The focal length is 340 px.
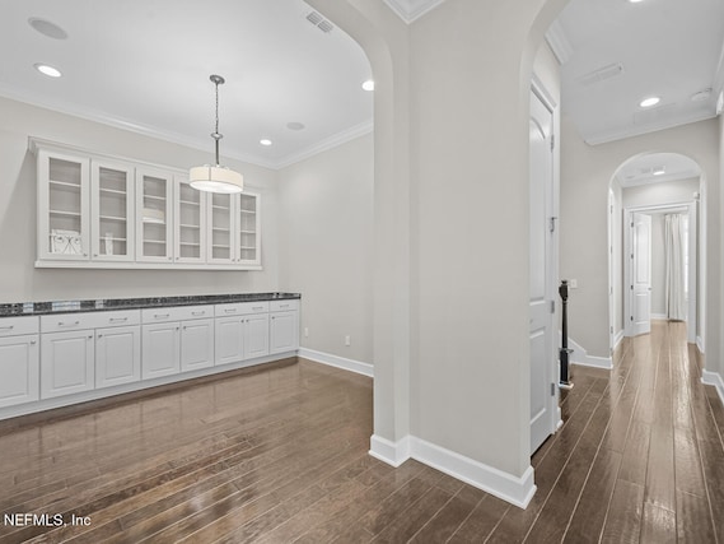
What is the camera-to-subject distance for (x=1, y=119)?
10.9 ft

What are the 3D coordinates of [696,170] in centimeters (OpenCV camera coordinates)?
(552, -168, 568)

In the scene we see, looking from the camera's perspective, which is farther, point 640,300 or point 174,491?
point 640,300

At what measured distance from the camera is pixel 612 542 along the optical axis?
154cm

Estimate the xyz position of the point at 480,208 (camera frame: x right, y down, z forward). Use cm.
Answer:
(68, -36, 197)

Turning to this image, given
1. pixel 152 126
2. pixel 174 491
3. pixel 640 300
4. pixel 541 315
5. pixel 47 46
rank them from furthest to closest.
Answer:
pixel 640 300
pixel 152 126
pixel 47 46
pixel 541 315
pixel 174 491

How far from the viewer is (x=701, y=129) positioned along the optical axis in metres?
3.85

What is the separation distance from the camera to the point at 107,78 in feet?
10.5

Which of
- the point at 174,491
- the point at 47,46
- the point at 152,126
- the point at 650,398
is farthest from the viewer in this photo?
the point at 152,126

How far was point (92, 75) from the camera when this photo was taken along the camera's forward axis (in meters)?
3.15

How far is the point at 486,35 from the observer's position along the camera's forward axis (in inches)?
76.5

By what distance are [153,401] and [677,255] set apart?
34.4 ft

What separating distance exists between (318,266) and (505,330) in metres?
3.36

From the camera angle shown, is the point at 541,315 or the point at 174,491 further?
the point at 541,315

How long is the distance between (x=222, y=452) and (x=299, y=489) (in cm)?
73

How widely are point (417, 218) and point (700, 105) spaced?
12.3ft

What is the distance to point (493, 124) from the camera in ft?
6.27

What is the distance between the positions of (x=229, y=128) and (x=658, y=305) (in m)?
10.2

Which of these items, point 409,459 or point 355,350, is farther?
point 355,350

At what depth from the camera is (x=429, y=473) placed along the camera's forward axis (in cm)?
208

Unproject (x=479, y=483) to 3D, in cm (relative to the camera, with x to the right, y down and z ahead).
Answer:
(66, 119, 194)

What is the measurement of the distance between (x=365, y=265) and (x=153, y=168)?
2.77 metres

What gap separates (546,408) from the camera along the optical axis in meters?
2.48
